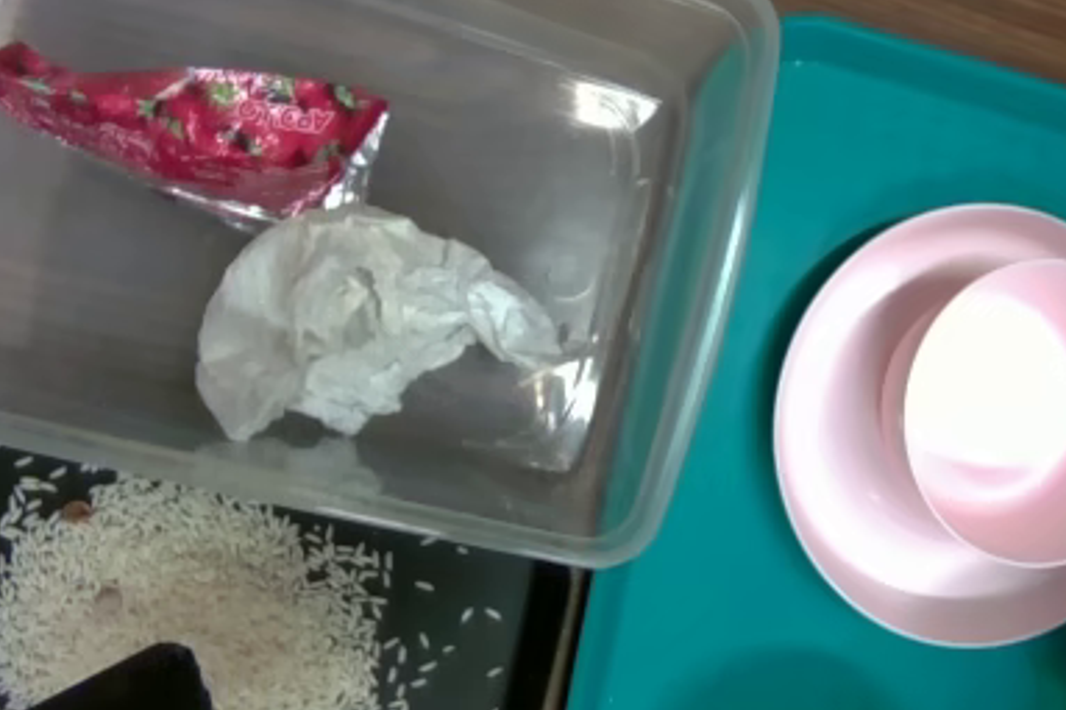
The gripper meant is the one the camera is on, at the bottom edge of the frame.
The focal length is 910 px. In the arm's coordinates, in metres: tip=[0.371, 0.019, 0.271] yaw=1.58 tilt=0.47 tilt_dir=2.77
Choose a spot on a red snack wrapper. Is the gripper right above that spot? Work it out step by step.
Red snack wrapper: at (254, 140)
Where the gripper would land: (513, 445)
Error right in the image ≈ -0.095 m
Error up in the image ≈ 0.113 m
Image right, in the arm's axes = (cos(yaw), sin(yaw)) = (cos(1.58), sin(1.58)) = (-0.009, 1.000)
Image up, in the arm's axes = (-sin(yaw), cos(yaw)) = (-1.000, -0.009)
Move = error right · image right + error up · image up = -0.095 · (-0.009, 1.000) + 0.113 · (-1.000, -0.009) = (-0.112, -0.096) m
Goal = tip + move = (0.371, 0.019) + (-0.112, -0.096) = (0.259, -0.077) m
Distance to move = √((-0.112)² + (-0.096)²) = 0.148 m
Lined up (within 0.02 m)? 0.148 ≥ 0.02, so no
